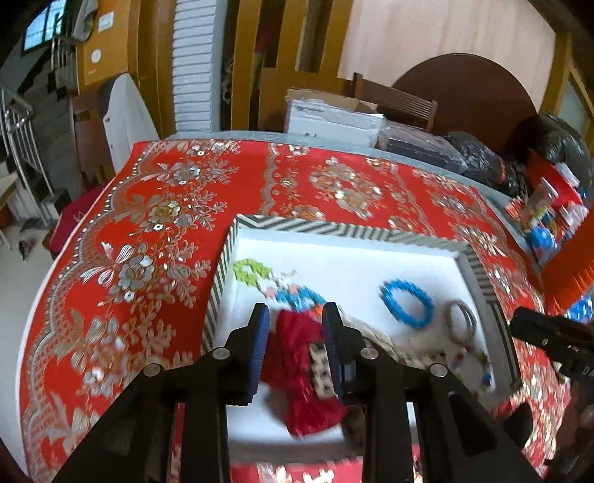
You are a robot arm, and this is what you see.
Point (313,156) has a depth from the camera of 17.5 in.
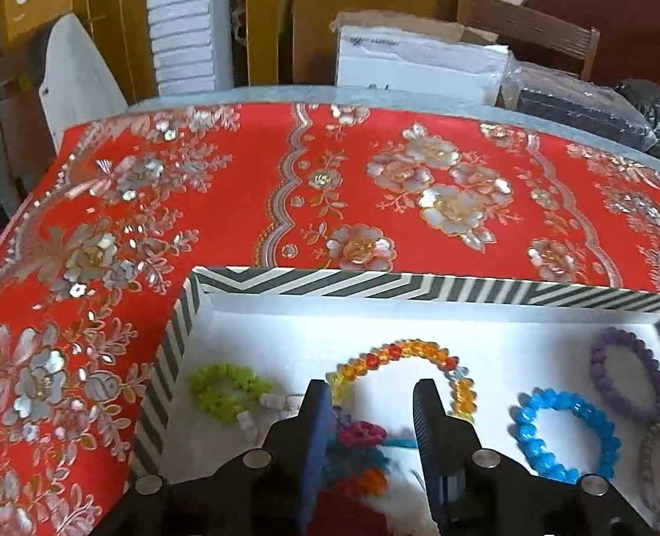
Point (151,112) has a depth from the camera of 14.3 in.
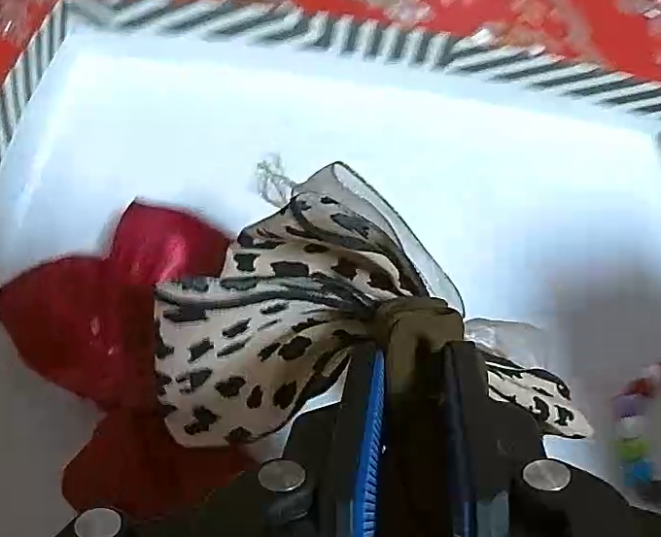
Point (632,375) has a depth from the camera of 8.5 in.
